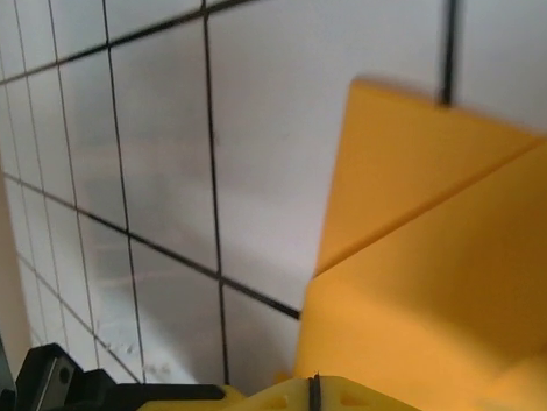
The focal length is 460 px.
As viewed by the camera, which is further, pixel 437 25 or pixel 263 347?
pixel 263 347

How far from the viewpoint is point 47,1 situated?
0.324m

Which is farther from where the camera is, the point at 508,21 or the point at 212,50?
the point at 212,50

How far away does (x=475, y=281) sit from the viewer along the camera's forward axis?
9.6 cm

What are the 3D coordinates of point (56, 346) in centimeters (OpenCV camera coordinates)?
(-8.4, 5.5, 18.0)

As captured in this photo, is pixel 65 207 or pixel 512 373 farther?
pixel 65 207

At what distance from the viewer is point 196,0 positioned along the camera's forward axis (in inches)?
6.80

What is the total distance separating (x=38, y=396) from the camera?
163 mm

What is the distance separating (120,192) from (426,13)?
0.683 ft

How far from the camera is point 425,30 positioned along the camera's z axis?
0.100 metres

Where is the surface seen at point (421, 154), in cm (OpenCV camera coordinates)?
(3.4, -1.2, 10.4)

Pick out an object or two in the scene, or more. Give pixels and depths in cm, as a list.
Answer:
- raised folds (492,300): 9.4 cm

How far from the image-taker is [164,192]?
21.9 centimetres

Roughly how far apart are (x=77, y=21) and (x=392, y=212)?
0.807 feet

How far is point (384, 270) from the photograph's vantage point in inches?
4.60

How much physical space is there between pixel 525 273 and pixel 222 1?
0.417 feet

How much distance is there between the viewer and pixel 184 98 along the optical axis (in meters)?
0.190

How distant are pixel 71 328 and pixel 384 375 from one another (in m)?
0.377
